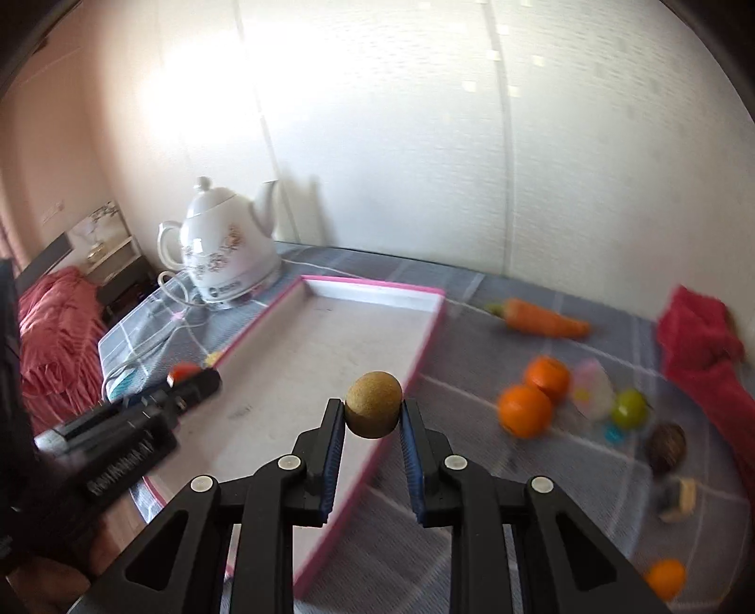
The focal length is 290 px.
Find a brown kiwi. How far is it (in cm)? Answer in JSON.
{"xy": [373, 410], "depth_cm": 10.7}
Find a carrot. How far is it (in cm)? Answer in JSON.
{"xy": [542, 322], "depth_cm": 24.0}
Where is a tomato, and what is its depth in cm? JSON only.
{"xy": [181, 371], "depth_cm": 15.5}
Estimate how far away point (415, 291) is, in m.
0.296
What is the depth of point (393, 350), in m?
0.275
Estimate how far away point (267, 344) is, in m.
0.317
